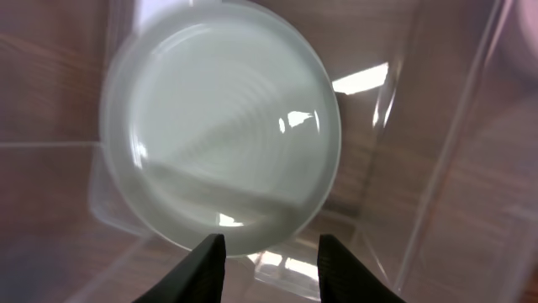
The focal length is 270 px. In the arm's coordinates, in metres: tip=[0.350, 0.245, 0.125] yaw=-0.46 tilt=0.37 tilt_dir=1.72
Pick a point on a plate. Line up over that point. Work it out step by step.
Plate: at (221, 118)
Going straight down, the gripper lands at: (301, 175)
Offset right in the picture ≈ -0.061 m
Offset up in the picture ≈ 0.044 m
Picture right, in the arm's axes = (cos(yaw), sin(yaw)) = (cos(-0.46), sin(-0.46)) = (0.896, -0.444)
Picture up, in the arm's axes = (-sin(yaw), cos(yaw)) = (0.444, 0.896)
Move = offset right × picture right + offset up × picture up = -0.061 × (0.896, -0.444) + 0.044 × (0.444, 0.896) = (-0.035, 0.067) m
Target = tip + move = (0.350, 0.245) + (-0.035, 0.067) = (0.315, 0.312) m
Length of the move = √((-0.035)² + 0.067²) = 0.076 m
Lined up before moving (within 0.02 m)? 0.076 ≥ 0.02, so no
